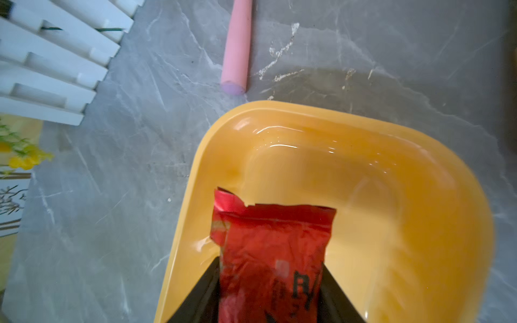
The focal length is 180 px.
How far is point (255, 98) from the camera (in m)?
0.184
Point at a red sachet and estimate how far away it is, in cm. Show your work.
Pixel: (271, 239)
Opposite edges: (220, 255), (321, 273)
Apparent size = √((321 - 220)² + (273 - 255)²) = 103 px
Real size ≈ 4.0 cm
Distance = focal length × real size / apparent size = 180 × 4.0 / 103 = 7.0 cm
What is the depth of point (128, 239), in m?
0.224
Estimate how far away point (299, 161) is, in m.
0.163
